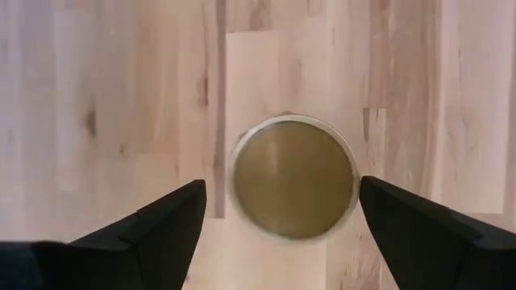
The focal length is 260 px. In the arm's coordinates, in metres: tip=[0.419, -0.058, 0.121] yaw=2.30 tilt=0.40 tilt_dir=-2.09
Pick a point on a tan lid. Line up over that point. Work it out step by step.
Tan lid: pixel (294, 177)
Going straight down, the gripper lands at: (284, 191)
Error right in the picture ≈ 0.004 m
Error up in the picture ≈ 0.006 m
Picture right, in the arm's axes = (cos(yaw), sin(yaw)) = (cos(2.30), sin(2.30)) = (-0.666, 0.746)
Picture up, in the arm's axes = (-sin(yaw), cos(yaw)) = (-0.746, -0.666)
Move = error right × picture right + error up × picture up = 0.004 × (-0.666, 0.746) + 0.006 × (-0.746, -0.666) = (-0.007, -0.001) m
Goal = tip + move = (0.419, -0.058) + (-0.007, -0.001) = (0.412, -0.059) m
Length of the move = √((-0.007)² + (-0.001)²) = 0.007 m
Lined up to begin with (within 0.02 m)? 0.007 < 0.02, so yes
